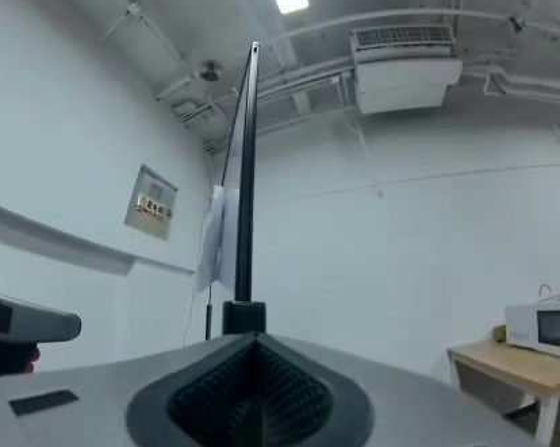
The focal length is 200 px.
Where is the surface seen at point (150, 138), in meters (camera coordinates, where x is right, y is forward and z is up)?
(-1.183, 1.609, 0.811)

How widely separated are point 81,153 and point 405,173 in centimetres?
261.9

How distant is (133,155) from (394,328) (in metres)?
2.513

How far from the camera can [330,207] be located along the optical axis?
1890 mm

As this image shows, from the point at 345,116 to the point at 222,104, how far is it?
1.379 meters

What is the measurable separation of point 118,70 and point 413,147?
2855mm

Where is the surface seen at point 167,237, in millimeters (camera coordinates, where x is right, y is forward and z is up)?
(-1039, 1710, -120)

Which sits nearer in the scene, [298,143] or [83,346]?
[83,346]

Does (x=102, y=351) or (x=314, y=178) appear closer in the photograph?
(x=102, y=351)

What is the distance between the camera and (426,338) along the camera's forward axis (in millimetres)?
1273

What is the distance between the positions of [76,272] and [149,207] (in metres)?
0.793

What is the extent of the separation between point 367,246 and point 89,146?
7.434ft

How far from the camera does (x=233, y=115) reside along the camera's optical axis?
85.98 inches

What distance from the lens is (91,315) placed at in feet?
3.272

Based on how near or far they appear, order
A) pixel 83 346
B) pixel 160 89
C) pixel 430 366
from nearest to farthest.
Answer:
pixel 83 346
pixel 430 366
pixel 160 89

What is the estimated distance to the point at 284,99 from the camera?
228.8cm

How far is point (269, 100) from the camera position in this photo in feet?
6.714

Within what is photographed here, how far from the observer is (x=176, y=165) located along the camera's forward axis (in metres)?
1.926

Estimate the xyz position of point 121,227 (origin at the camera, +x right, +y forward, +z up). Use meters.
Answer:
(-1.154, 1.234, -0.021)

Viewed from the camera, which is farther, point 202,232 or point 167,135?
point 202,232

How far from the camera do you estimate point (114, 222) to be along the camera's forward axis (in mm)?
1186

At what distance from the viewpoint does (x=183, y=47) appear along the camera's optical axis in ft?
4.787

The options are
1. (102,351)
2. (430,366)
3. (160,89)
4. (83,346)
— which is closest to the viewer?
(83,346)
